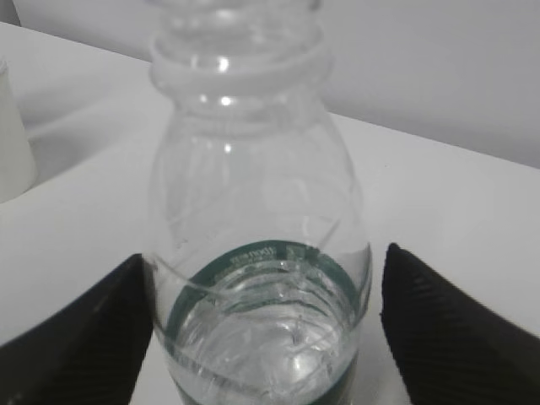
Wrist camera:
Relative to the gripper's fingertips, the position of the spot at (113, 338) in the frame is lower.
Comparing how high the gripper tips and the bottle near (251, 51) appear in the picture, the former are lower.
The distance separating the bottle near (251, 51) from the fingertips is 343 mm.
